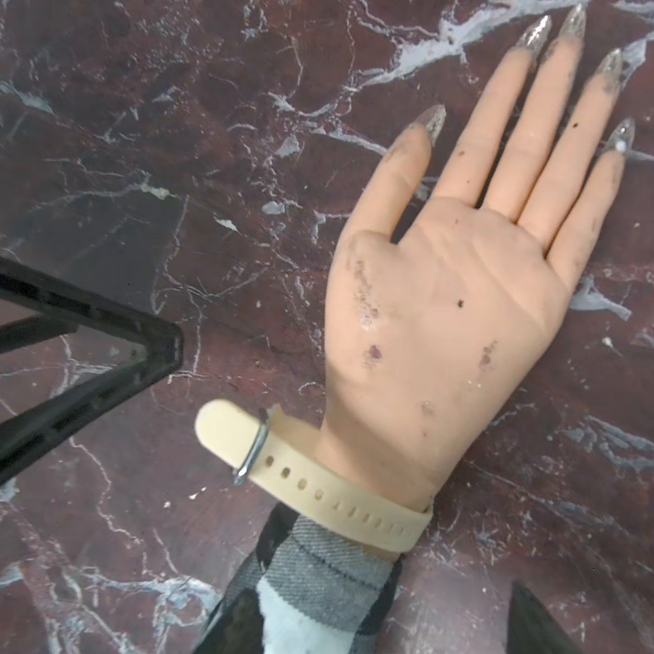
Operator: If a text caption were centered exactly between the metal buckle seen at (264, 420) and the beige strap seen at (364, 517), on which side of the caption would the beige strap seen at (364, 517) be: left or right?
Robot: right
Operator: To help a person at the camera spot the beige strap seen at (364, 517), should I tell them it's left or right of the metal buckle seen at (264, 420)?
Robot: right
